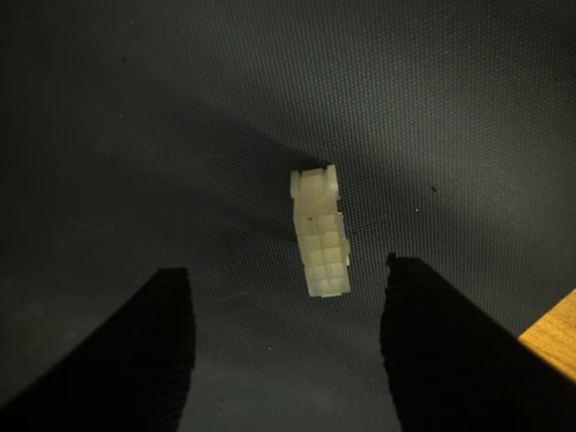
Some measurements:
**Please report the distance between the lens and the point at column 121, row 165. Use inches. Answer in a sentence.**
From where the picture was taken, the point at column 121, row 165 is about 6.2in away.

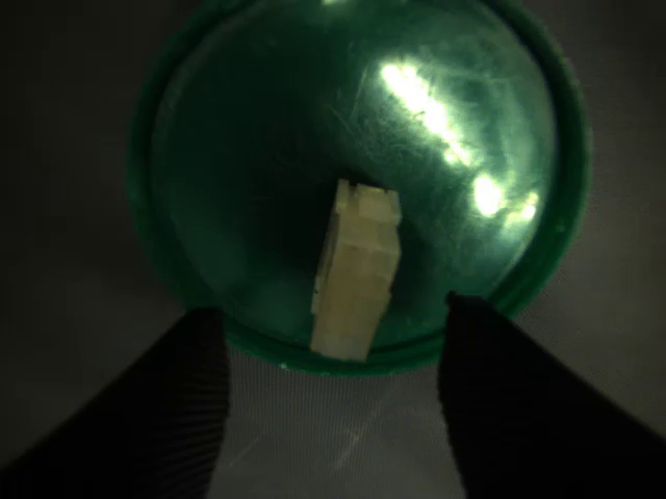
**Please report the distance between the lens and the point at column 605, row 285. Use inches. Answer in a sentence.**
From where the picture was taken, the point at column 605, row 285 is about 5.0in away.

